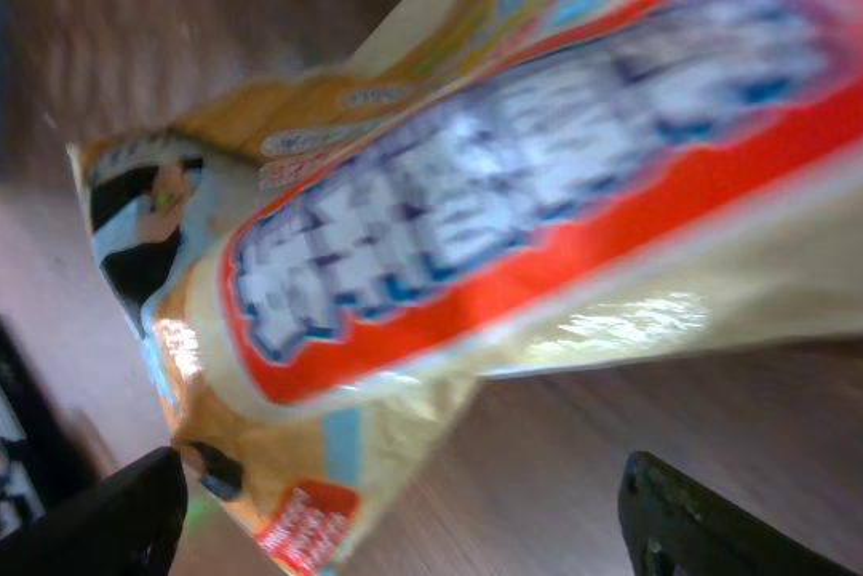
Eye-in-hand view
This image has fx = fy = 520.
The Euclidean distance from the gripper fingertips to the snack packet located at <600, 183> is 2.4 in.
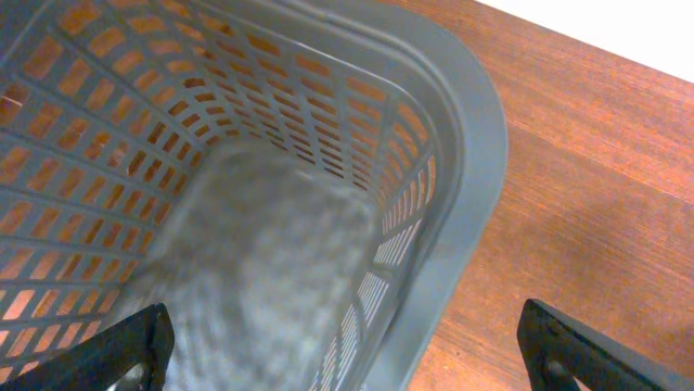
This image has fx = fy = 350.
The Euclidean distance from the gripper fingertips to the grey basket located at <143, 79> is 12.1 in.
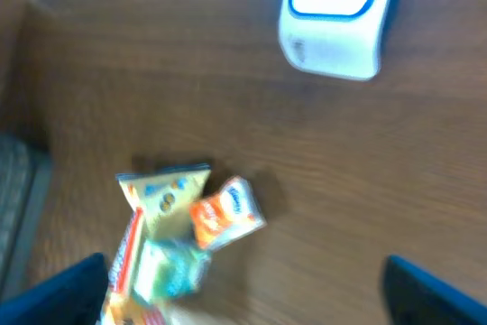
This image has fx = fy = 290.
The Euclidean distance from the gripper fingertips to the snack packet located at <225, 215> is 7.9 in.
